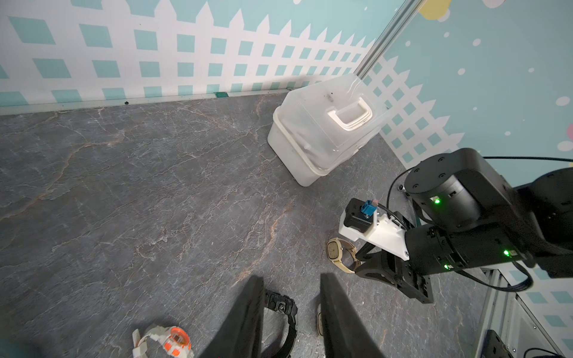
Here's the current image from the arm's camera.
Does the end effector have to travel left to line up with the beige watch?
no
